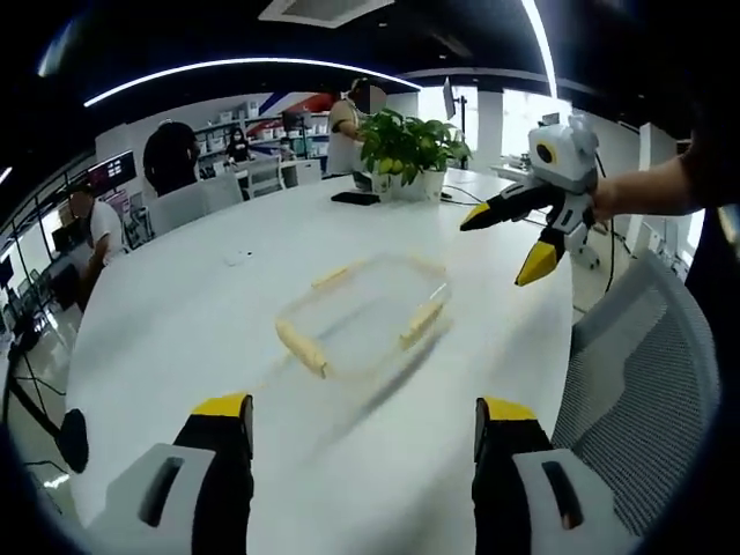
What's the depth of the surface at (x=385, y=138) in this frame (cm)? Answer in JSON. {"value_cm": 68.7}
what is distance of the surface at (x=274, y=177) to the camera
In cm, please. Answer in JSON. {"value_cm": 292.1}
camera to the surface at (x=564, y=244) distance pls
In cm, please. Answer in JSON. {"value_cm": 17.3}
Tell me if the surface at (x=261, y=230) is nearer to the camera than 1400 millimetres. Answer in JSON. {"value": true}
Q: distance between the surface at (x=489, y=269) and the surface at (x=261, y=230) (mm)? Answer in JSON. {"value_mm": 557}
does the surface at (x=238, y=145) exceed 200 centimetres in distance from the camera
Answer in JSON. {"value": true}
